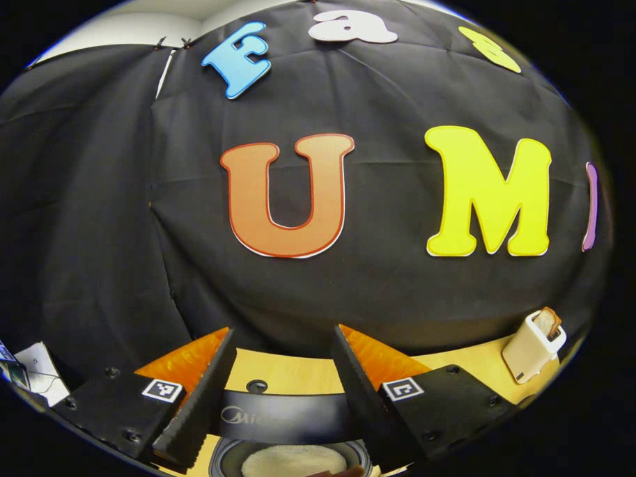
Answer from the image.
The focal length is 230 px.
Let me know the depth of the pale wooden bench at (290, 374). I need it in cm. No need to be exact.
Approximately 47 cm
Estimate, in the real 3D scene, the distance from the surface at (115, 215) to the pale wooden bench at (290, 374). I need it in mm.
Approximately 697 mm
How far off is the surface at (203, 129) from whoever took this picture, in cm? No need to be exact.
Approximately 48 cm
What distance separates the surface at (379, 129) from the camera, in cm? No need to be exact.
Approximately 38 cm
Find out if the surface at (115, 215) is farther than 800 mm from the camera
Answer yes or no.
No
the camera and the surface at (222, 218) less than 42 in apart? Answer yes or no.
Yes
